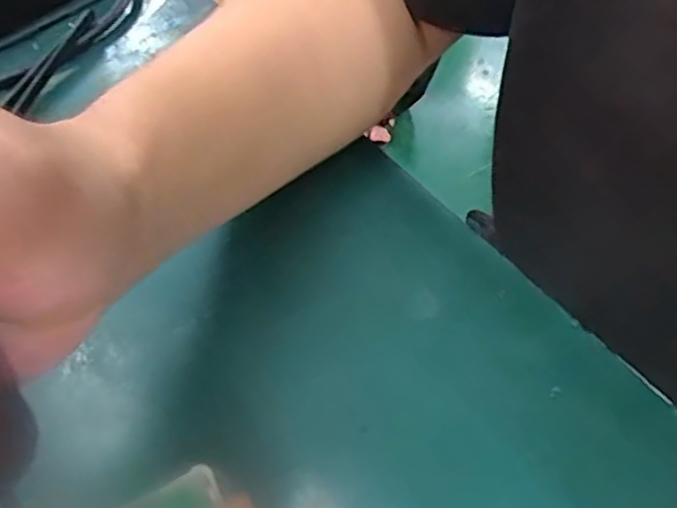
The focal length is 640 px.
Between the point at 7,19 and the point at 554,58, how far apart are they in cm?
29.3

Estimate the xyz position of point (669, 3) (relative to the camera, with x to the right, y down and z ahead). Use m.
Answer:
(0.125, -0.095, 0.239)

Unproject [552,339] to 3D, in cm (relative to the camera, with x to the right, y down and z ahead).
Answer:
(8.5, 3.3, 25.9)

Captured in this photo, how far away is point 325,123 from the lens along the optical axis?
0.27 metres

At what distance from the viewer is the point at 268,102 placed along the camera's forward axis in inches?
9.25

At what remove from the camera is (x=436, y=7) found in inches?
11.75

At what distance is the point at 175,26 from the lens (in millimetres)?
371

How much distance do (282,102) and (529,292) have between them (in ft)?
0.42

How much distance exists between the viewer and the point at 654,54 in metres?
0.25

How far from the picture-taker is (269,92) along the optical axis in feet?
0.77

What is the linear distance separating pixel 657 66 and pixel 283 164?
15.5cm

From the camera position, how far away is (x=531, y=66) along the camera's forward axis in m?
0.28

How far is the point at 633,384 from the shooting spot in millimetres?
247

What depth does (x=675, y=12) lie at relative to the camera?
0.788 feet

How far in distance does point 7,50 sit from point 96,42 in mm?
51

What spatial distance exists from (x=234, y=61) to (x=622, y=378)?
0.19 metres

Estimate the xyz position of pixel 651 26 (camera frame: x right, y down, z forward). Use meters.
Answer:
(0.122, -0.089, 0.247)
